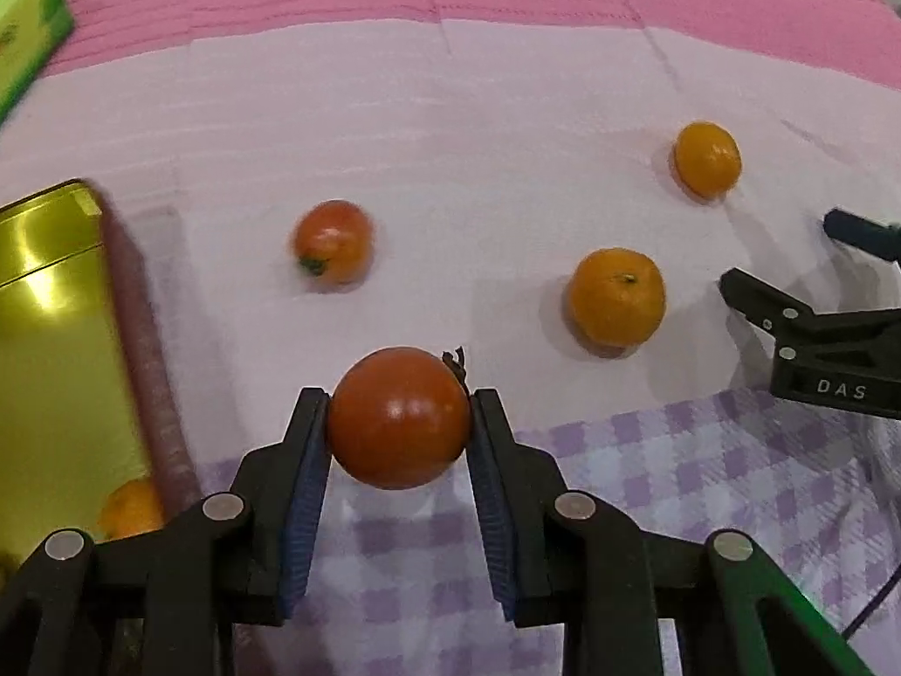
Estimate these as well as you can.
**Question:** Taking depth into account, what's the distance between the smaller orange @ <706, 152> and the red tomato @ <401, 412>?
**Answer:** 215 millimetres.

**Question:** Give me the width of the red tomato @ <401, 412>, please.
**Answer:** 32 millimetres.

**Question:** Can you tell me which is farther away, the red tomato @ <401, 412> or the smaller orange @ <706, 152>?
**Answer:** The smaller orange.

